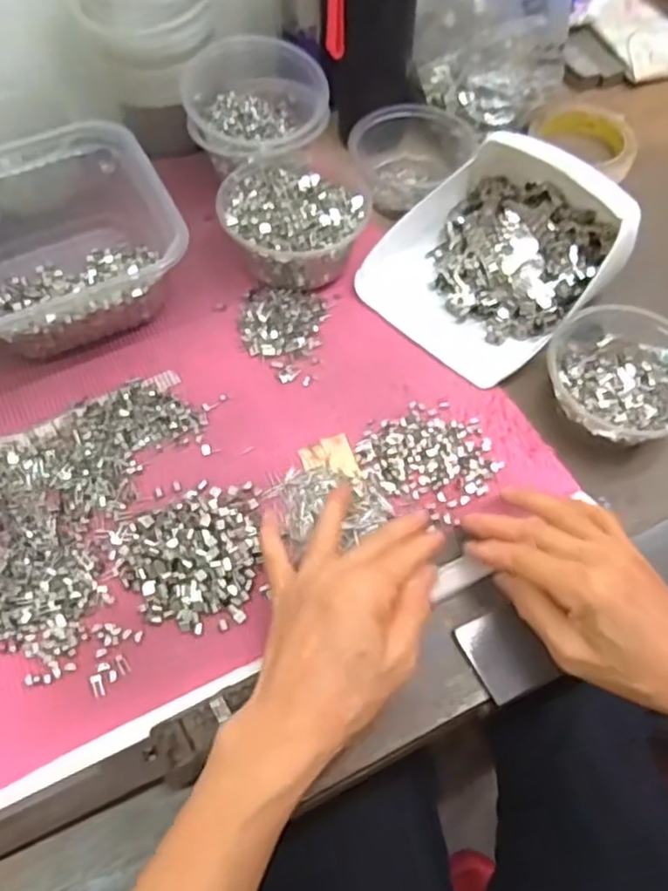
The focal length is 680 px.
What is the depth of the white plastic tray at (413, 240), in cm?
51.6
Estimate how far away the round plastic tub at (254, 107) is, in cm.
56.0
